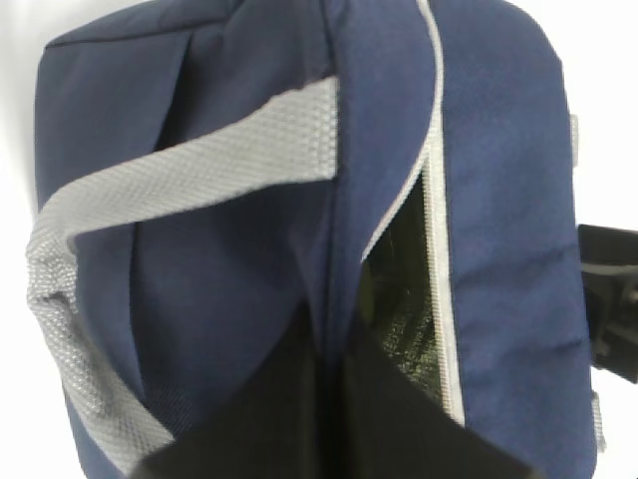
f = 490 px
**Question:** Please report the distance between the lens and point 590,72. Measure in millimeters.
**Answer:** ~435 mm

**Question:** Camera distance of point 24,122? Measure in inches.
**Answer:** ~11.1 in

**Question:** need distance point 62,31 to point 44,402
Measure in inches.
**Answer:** ~8.6 in

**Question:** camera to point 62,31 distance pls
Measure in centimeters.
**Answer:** ~28.5 cm

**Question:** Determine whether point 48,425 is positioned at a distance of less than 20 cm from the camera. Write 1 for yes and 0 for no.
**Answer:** 0

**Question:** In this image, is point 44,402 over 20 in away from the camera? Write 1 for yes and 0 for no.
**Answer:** 0

